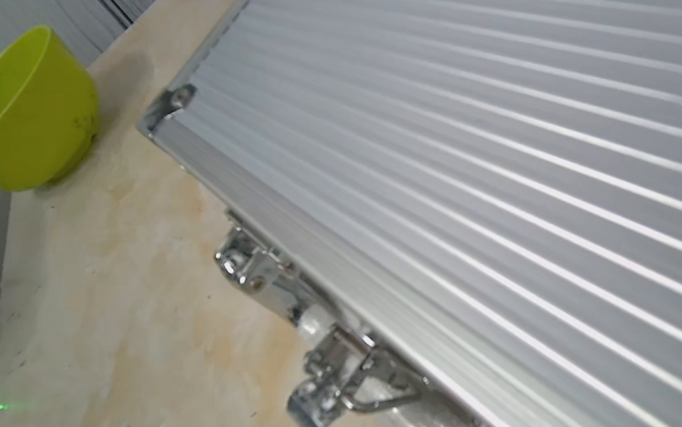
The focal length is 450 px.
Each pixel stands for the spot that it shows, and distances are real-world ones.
Measured point to point, point 254,346 and point 619,258 are 0.142 m apart.
Compared with point 577,53, point 254,346 is farther from the lens by 0.097 m.
As for point 378,10 and point 484,336, the farther away is point 378,10.
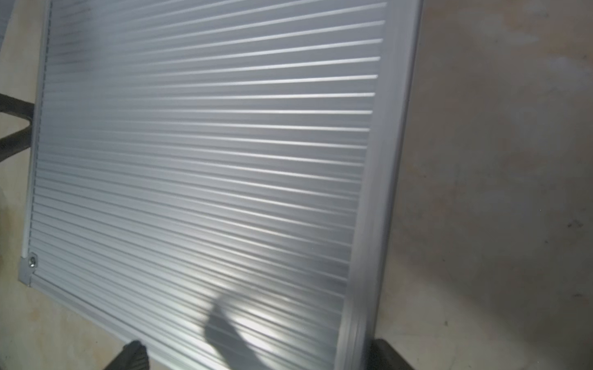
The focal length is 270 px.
Measured point to point, point 146,267 and point 150,231 are 0.016 m apart.
Compared with point 315,240, point 464,188 is farther from the lens by 0.037 m.
